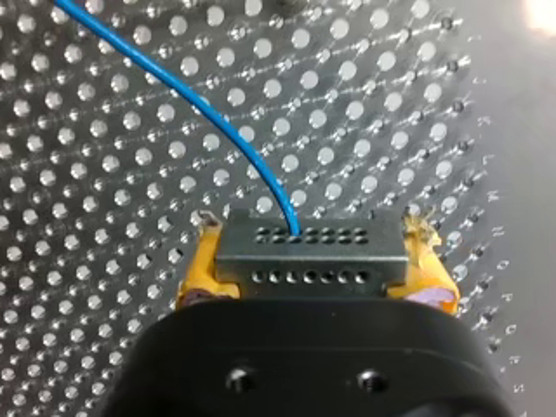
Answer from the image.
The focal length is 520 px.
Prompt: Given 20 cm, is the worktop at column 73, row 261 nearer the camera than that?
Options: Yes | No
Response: No

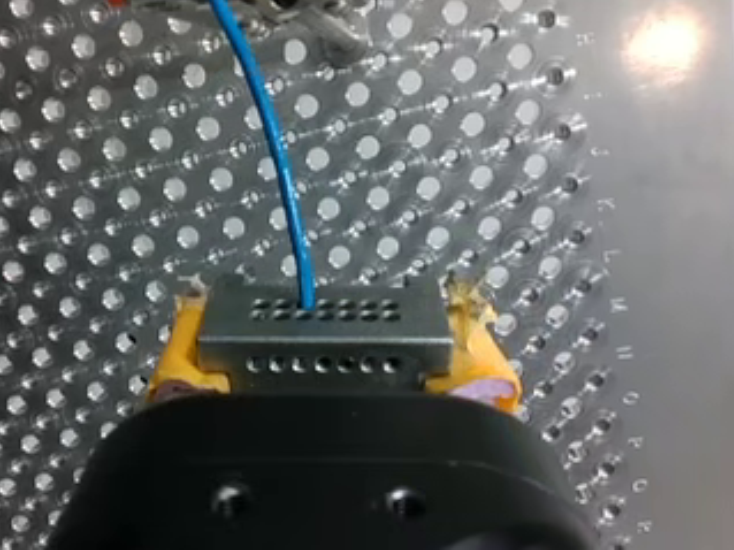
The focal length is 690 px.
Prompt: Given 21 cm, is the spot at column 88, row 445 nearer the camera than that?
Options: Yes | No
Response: No

